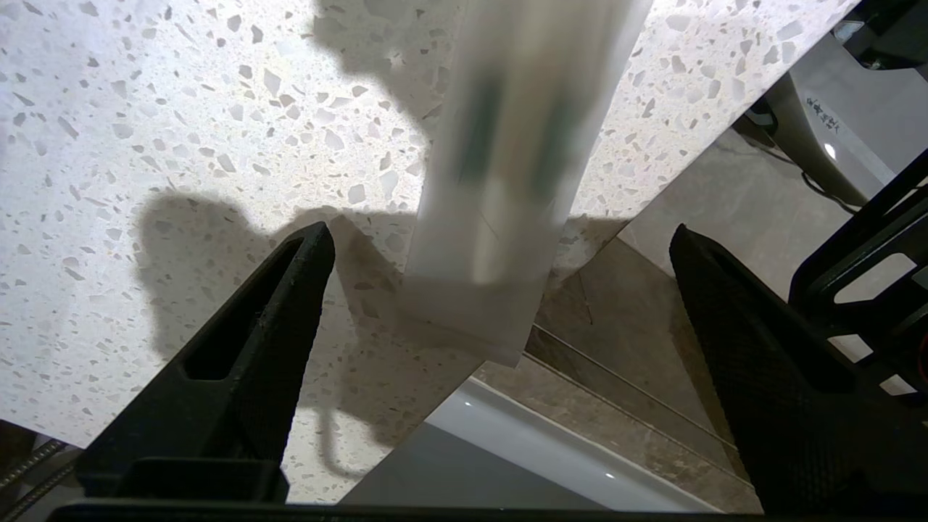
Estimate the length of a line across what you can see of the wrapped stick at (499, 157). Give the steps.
Real size ≈ 3.9 cm
Endpoints: (435, 133), (578, 187)
Size in the image = √((578 - 435)² + (187 - 133)²) = 153 px
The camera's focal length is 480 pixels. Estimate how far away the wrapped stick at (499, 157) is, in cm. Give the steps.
Distance = focal length · real size / size in the image = 480 · 3.9 / 153 = 12.2 cm
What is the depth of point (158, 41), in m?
0.109
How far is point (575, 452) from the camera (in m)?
0.540
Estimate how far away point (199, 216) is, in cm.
13.4
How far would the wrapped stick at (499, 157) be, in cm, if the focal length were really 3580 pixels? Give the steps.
Distance = focal length · real size / size in the image = 3580 · 3.9 / 153 = 91.3 cm
